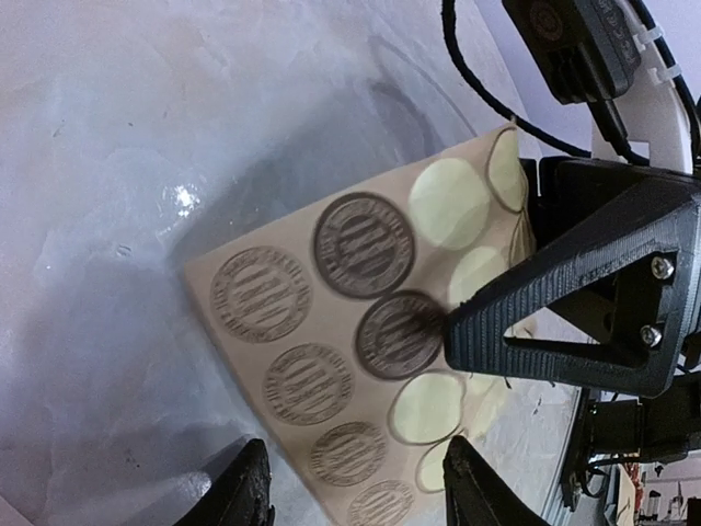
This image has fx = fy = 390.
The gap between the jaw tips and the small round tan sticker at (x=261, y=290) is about 0.050 meters.
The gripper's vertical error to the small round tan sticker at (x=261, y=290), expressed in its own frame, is 0.039 meters up.
